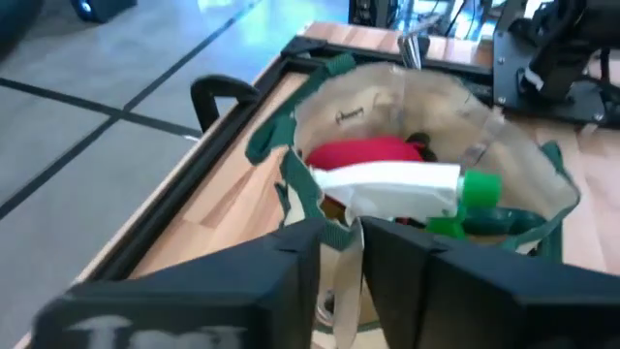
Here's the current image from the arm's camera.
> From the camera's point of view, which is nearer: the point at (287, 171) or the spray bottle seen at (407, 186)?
spray bottle seen at (407, 186)
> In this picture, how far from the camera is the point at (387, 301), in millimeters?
76
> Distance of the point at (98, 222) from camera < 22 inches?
No.
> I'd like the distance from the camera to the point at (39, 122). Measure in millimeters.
1857
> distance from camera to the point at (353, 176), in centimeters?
15.6
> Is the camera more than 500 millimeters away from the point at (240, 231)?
No.
